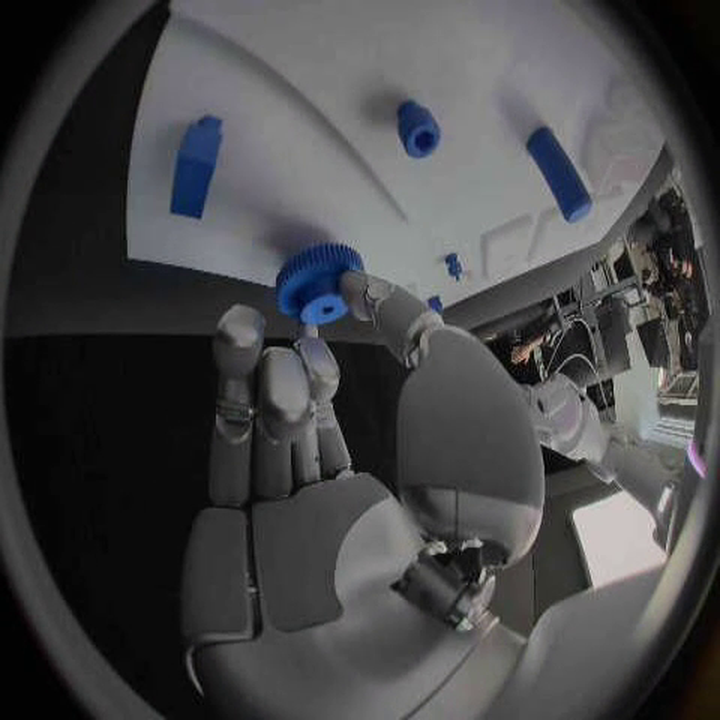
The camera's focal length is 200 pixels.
I want the one farther from the camera, pixel (459, 210) or pixel (443, 233).
=> Pixel (443, 233).
Distance from camera: which is greater, pixel (366, 140) or pixel (366, 228)?
=> Pixel (366, 228).
Of pixel (212, 224) and pixel (186, 294), which sits deeper in the scene?
=> Pixel (186, 294).
camera to the small blue gear at (317, 279) distance pls
Use inches.
=> 4.6 inches.
Could you estimate how far pixel (249, 233) is from the camera? Use inches.
=> 4.0 inches.
